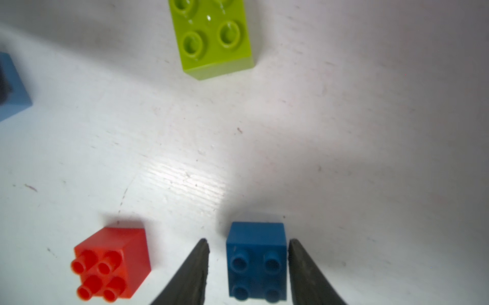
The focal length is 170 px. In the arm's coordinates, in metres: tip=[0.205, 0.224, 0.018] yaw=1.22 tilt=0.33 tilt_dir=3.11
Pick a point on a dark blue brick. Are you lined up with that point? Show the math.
Dark blue brick: pixel (255, 243)
Where the gripper would land: (245, 249)
Error right in the image ≈ 0.006 m
Error up in the image ≈ 0.007 m
Image right, in the arm's axes = (cos(yaw), sin(yaw)) = (cos(1.22), sin(1.22)) = (0.344, 0.939)
Image up, in the arm's axes = (-sin(yaw), cos(yaw)) = (-0.939, 0.344)
Move = error right × image right + error up × image up = 0.006 × (0.344, 0.939) + 0.007 × (-0.939, 0.344) = (-0.005, 0.008) m
Target = tip + move = (0.205, 0.224) + (-0.005, 0.008) = (0.200, 0.232) m
Length of the move = √((-0.005)² + 0.008²) = 0.009 m
Lined up (within 0.02 m)? 0.009 < 0.02, so yes
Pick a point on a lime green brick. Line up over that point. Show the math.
Lime green brick: pixel (209, 22)
Where the gripper would land: (245, 249)
Error right in the image ≈ -0.016 m
Error up in the image ≈ 0.105 m
Image right, in the arm's axes = (cos(yaw), sin(yaw)) = (cos(1.22), sin(1.22)) = (0.344, 0.939)
Image up, in the arm's axes = (-sin(yaw), cos(yaw)) = (-0.939, 0.344)
Move = error right × image right + error up × image up = -0.016 × (0.344, 0.939) + 0.105 × (-0.939, 0.344) = (-0.104, 0.021) m
Target = tip + move = (0.205, 0.224) + (-0.104, 0.021) = (0.101, 0.245) m
Length of the move = √((-0.104)² + 0.021²) = 0.106 m
Lined up to begin with (within 0.02 m)? 0.106 ≥ 0.02, so no
